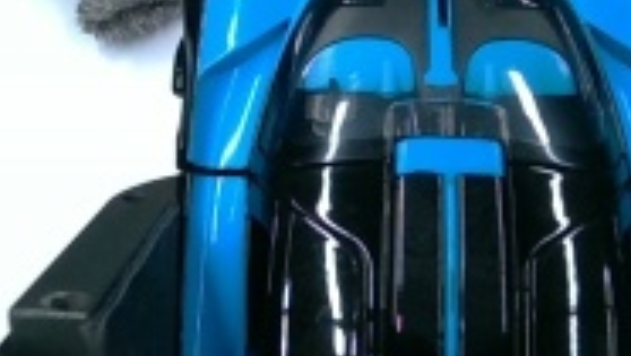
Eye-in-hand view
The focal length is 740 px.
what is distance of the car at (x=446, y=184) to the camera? 75 millimeters.
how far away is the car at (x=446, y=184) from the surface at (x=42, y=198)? 293 millimeters.
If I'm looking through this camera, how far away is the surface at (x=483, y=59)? 80 millimeters.
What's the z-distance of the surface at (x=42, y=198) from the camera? 335 millimeters.
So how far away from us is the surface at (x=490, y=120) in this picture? 78 millimeters.
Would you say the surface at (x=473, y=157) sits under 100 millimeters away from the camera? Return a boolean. True
